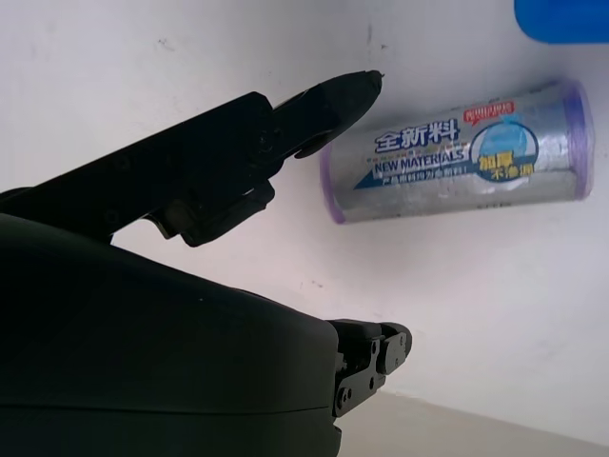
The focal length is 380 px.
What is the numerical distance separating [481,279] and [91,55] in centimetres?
30.0

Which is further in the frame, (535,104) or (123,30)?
(123,30)

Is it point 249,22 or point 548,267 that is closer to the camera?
point 249,22

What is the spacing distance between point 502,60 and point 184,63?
0.537ft

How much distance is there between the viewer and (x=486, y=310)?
0.29 metres

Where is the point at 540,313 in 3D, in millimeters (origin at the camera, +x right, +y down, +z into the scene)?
(174, 64, 282)

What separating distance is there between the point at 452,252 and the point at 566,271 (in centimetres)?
7.4

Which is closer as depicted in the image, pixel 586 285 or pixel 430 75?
pixel 430 75

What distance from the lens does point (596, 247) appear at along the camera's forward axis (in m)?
0.22

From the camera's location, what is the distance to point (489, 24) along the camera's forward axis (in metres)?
0.15

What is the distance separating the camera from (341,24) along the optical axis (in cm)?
16.3

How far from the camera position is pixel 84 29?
0.22m

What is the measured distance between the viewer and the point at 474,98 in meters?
0.17

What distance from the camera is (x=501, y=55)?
0.516 feet

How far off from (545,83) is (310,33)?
4.17 inches

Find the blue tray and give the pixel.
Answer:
(563, 20)

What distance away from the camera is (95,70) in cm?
24.1

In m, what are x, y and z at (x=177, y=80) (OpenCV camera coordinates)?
(-0.080, -0.088, 0.220)
